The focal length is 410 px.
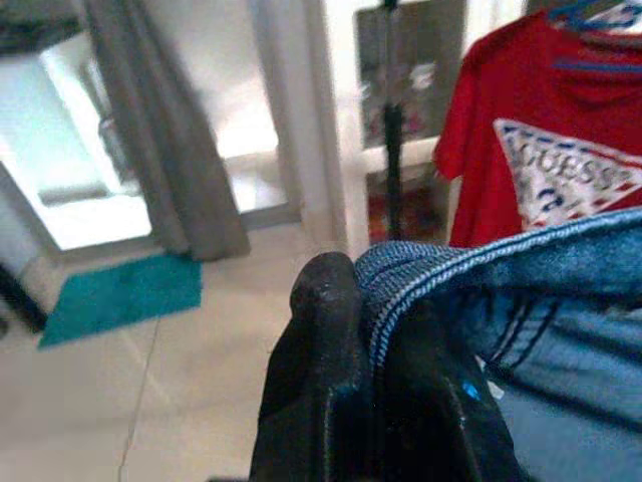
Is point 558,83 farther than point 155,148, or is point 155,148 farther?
point 155,148

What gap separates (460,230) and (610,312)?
0.753m

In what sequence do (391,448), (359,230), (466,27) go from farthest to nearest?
(359,230)
(466,27)
(391,448)

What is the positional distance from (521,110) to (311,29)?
0.609 metres

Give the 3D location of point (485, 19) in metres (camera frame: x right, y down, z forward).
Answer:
(0.350, -0.486, 0.885)

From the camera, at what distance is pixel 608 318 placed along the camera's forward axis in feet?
0.312

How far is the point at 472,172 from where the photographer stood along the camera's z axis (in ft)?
2.375

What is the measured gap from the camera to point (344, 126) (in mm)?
960

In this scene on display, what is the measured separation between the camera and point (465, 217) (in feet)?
2.590

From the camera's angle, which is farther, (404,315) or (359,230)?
(359,230)

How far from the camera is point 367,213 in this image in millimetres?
1114

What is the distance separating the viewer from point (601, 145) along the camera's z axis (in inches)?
22.66

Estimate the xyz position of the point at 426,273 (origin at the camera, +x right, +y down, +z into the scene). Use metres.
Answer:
(0.018, 0.006, 0.072)

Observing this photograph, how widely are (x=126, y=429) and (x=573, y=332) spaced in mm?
1154

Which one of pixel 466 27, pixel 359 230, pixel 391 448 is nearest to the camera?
pixel 391 448

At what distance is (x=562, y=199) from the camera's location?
64.6cm

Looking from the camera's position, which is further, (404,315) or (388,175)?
(388,175)

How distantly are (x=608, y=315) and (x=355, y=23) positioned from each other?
2.949 feet

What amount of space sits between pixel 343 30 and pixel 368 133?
24.0cm

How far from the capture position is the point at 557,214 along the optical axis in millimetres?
663

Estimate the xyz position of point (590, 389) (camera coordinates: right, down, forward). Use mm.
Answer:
(66, 36, 100)

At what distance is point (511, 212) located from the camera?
0.719 meters

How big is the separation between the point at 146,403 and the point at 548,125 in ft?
3.593
